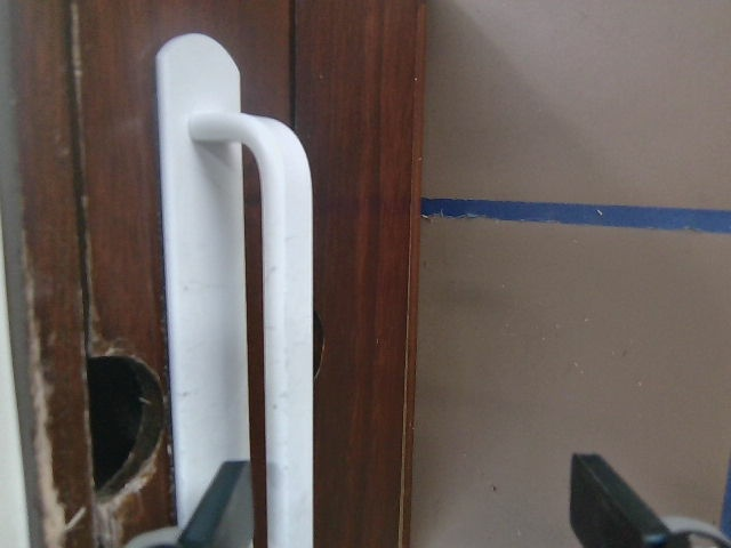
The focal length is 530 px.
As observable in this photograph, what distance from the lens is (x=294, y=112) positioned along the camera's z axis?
7.41 inches

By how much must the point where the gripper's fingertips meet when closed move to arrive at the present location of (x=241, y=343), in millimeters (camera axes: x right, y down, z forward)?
(-51, -37, 5)

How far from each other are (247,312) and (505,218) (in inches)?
6.04

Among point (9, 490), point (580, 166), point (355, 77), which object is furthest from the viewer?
point (580, 166)

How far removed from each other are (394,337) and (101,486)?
0.162 metres

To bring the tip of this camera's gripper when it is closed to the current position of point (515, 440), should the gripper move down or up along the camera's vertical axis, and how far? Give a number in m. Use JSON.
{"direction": "down", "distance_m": 0.030}

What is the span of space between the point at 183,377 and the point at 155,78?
0.080 m

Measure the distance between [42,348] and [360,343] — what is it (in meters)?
0.147

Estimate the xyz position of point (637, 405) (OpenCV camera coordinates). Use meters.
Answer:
(0.128, 0.062, 0.251)

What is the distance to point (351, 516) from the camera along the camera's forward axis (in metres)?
0.255

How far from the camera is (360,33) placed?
22.2 cm

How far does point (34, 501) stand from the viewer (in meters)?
0.121

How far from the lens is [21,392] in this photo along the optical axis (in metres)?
0.118

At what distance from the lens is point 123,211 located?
13.2 cm

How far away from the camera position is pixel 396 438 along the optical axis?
0.291 meters

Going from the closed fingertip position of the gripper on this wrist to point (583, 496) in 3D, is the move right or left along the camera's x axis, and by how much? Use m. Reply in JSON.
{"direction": "right", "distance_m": 0.044}

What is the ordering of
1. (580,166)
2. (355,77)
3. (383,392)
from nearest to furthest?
(355,77) → (580,166) → (383,392)

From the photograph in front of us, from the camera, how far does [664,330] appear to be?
24.1 centimetres

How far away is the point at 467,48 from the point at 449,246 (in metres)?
0.102

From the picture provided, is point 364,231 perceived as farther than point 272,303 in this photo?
Yes

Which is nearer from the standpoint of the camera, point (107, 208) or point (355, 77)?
point (107, 208)

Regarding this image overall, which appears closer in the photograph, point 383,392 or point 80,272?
point 80,272

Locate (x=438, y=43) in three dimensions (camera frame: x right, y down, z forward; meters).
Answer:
(0.037, -0.122, 0.279)

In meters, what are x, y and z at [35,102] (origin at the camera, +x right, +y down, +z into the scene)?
(-0.070, -0.037, 0.112)

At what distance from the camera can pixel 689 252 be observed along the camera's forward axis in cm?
23.3

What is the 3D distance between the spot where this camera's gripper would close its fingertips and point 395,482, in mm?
147

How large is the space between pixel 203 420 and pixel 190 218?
0.059 meters
